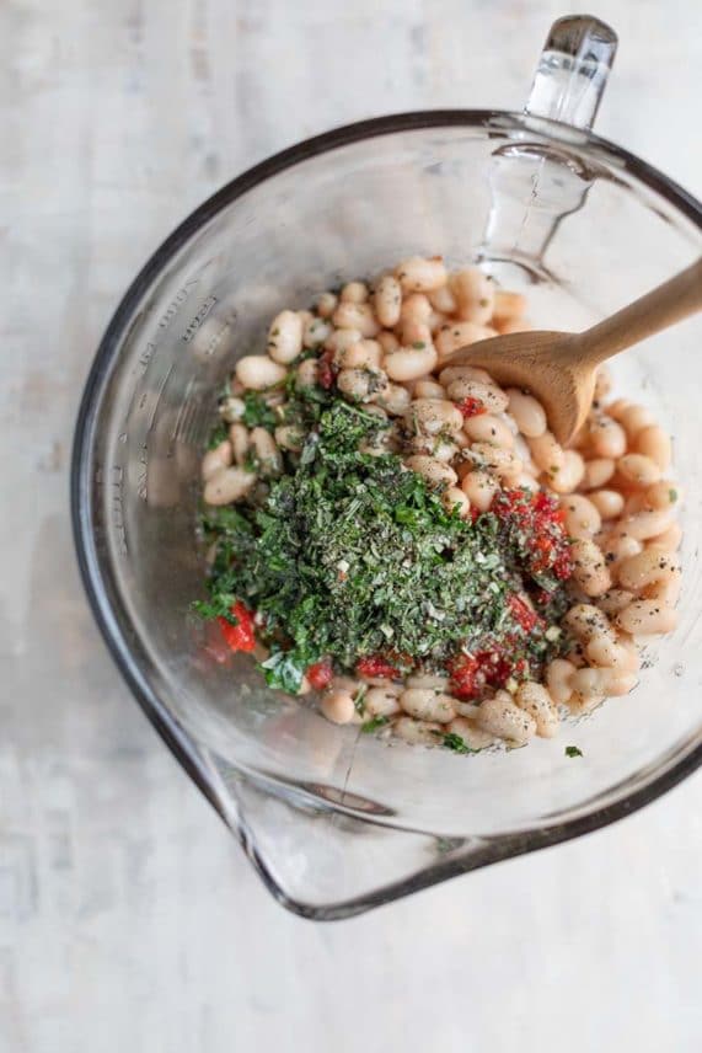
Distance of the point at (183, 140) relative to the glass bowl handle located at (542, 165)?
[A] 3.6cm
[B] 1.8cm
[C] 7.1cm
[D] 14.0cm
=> D
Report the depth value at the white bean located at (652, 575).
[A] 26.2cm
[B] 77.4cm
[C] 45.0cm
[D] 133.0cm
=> C
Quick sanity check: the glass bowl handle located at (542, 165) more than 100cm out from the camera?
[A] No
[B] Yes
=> A
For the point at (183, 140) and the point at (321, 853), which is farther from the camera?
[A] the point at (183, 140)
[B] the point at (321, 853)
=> A
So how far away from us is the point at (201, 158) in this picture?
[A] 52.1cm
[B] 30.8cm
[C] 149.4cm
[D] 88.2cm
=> A
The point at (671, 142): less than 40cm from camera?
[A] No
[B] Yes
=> A
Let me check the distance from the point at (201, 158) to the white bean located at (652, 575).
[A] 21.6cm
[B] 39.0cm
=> A
